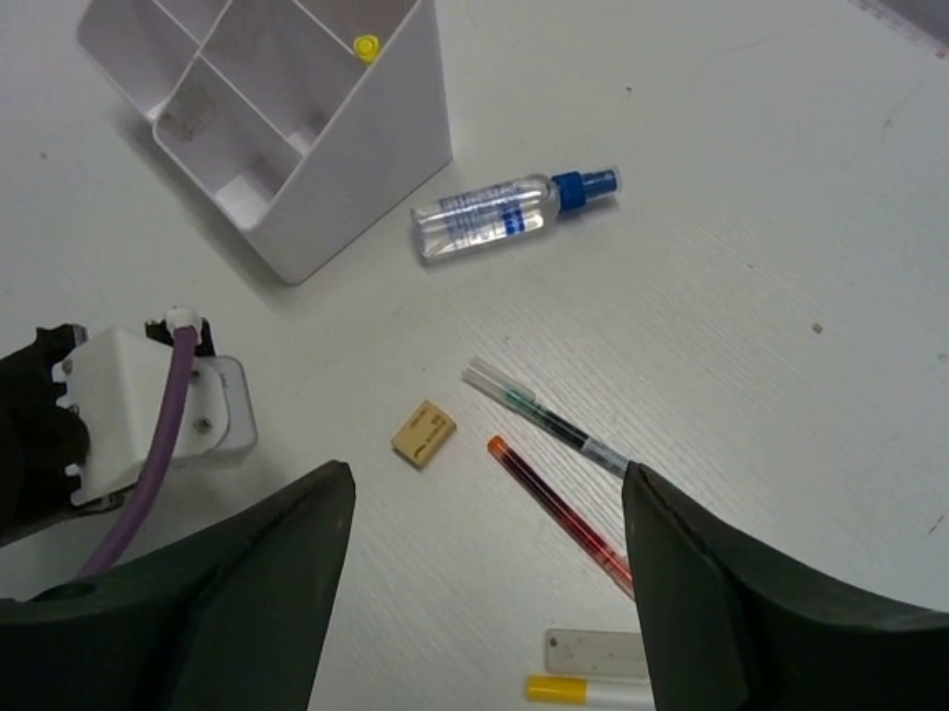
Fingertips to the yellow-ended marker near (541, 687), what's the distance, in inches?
9 in.
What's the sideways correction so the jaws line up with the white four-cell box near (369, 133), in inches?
Left: 3 in.
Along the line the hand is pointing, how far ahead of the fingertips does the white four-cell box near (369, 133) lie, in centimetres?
26 cm.
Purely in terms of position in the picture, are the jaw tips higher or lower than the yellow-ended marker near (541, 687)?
Higher.
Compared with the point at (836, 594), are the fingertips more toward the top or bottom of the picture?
Top.
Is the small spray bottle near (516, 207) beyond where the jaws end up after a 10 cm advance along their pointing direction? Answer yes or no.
Yes.
